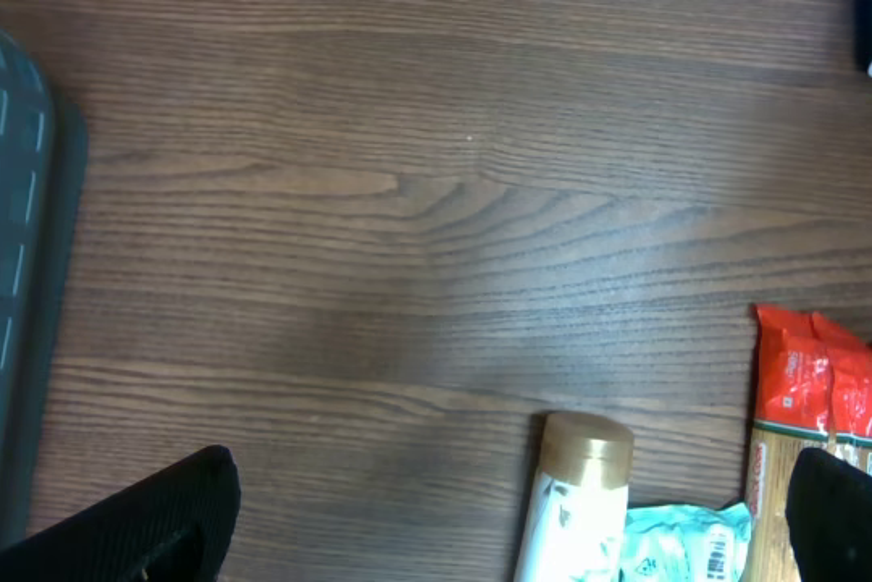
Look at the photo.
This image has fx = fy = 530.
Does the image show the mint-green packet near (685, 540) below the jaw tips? Yes.
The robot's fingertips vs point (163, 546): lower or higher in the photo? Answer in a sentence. The robot's fingertips are higher in the photo.
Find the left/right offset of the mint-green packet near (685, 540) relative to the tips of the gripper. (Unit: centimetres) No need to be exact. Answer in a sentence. The left-right offset of the mint-green packet near (685, 540) with respect to the end effector is 10 cm right.
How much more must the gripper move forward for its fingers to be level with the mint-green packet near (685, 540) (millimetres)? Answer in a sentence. In the gripper's forward direction, the gap from the tips to the mint-green packet near (685, 540) measures 123 mm.
